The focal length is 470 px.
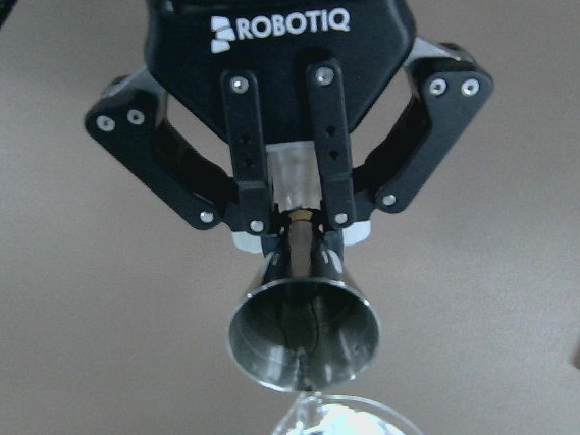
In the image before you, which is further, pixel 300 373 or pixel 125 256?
pixel 125 256

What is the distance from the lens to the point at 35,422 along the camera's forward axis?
0.383 meters

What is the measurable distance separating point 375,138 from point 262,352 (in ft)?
0.743

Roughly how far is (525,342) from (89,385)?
35.5cm

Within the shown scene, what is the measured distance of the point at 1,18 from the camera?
0.529 ft

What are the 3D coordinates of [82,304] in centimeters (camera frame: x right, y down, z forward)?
(-15.8, 6.6, 36.2)

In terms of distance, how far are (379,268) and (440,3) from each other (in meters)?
0.196

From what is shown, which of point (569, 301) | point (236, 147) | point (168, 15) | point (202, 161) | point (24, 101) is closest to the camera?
point (168, 15)

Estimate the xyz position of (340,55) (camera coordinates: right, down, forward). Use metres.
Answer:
(0.015, -0.048, 0.138)

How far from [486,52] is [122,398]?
0.384m

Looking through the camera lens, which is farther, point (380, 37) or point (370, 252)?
point (370, 252)

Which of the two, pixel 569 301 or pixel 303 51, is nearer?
pixel 303 51

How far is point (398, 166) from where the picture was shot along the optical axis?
161mm

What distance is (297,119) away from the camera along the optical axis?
0.151 metres

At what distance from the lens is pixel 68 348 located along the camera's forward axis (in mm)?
370

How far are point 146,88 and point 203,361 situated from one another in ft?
0.906

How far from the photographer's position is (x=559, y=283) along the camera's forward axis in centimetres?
37.6

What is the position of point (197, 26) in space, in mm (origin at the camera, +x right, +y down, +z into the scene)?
(-26, -53, 132)

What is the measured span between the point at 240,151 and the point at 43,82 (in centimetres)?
24.1

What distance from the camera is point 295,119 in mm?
151

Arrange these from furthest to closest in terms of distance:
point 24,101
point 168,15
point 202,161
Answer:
point 24,101 → point 202,161 → point 168,15

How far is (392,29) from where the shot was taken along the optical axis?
134 millimetres

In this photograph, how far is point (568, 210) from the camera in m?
0.362
